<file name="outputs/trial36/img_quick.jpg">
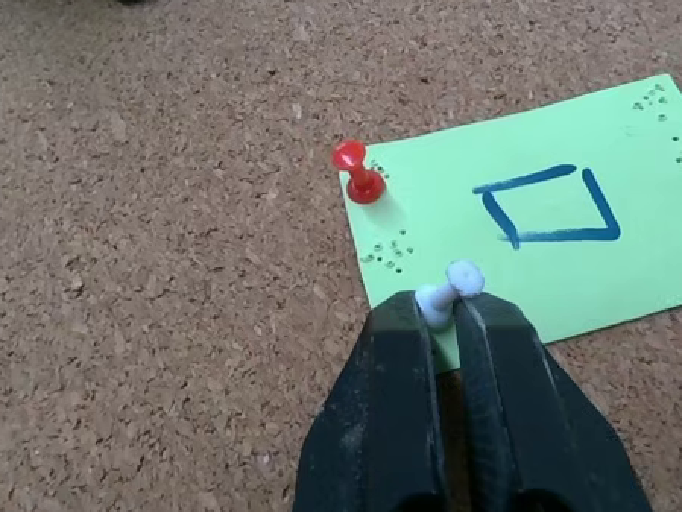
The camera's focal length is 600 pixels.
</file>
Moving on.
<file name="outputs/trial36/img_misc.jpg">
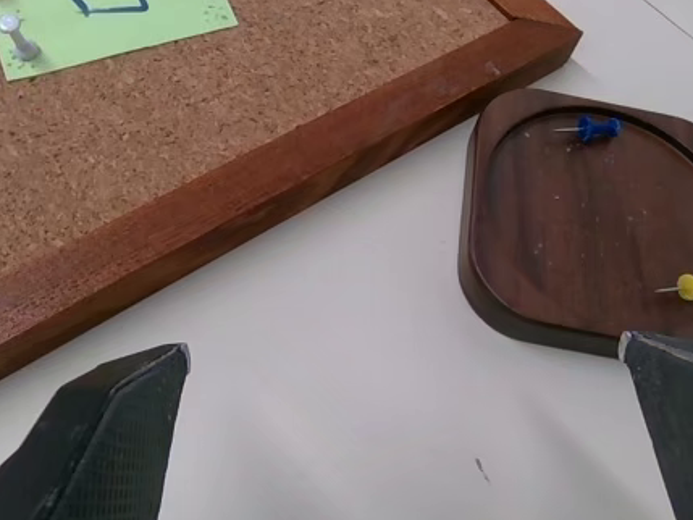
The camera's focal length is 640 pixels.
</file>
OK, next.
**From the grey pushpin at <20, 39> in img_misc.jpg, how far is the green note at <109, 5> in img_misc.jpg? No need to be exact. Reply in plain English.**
Straight-line distance, the grey pushpin at <20, 39> in img_misc.jpg to the green note at <109, 5> in img_misc.jpg: 3 centimetres.

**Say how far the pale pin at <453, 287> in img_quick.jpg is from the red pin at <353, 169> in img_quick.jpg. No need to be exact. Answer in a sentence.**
In the real scene, the pale pin at <453, 287> in img_quick.jpg and the red pin at <353, 169> in img_quick.jpg are separated by 3 centimetres, point to point.

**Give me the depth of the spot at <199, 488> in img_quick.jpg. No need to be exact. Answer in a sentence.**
From where the picture was taken, the spot at <199, 488> in img_quick.jpg is about 10 centimetres away.

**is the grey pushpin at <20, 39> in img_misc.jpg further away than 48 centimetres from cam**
No.

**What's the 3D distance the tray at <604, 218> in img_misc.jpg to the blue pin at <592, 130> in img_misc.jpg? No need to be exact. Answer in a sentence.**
A straight line from the tray at <604, 218> in img_misc.jpg to the blue pin at <592, 130> in img_misc.jpg would be 3 centimetres long.

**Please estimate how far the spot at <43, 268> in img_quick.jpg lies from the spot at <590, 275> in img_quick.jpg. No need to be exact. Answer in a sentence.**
The real-world distance between the spot at <43, 268> in img_quick.jpg and the spot at <590, 275> in img_quick.jpg is approximately 11 centimetres.

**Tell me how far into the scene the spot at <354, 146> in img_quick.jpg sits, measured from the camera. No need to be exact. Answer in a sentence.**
The camera is separated from the spot at <354, 146> in img_quick.jpg by 12 centimetres.

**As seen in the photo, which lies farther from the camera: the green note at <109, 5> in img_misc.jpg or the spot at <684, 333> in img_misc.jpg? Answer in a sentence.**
Comparing the green note at <109, 5> in img_misc.jpg with the spot at <684, 333> in img_misc.jpg, the object at greater depth is the green note at <109, 5> in img_misc.jpg.

